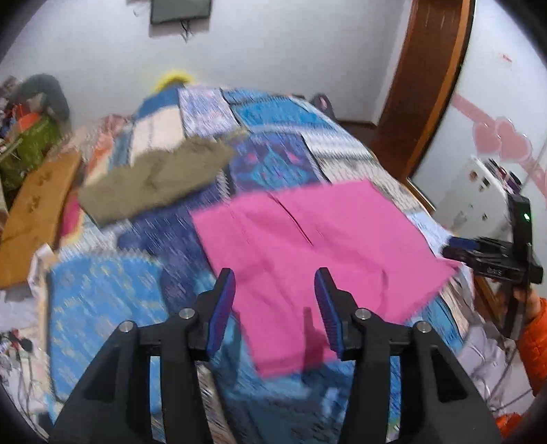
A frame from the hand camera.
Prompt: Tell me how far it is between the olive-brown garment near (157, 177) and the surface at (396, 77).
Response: About 249.1 centimetres apart.

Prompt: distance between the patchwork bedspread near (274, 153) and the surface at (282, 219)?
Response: ~23.6 centimetres

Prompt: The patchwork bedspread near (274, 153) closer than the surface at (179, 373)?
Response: no

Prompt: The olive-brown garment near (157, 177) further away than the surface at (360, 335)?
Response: yes

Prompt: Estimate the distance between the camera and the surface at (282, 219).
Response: It's about 23.1 centimetres away.

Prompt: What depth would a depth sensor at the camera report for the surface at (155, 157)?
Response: Roughly 42.4 centimetres.

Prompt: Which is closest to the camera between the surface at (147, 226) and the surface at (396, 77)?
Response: The surface at (147, 226) is the nearer one.

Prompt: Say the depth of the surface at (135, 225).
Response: Its depth is about 26.7 centimetres.

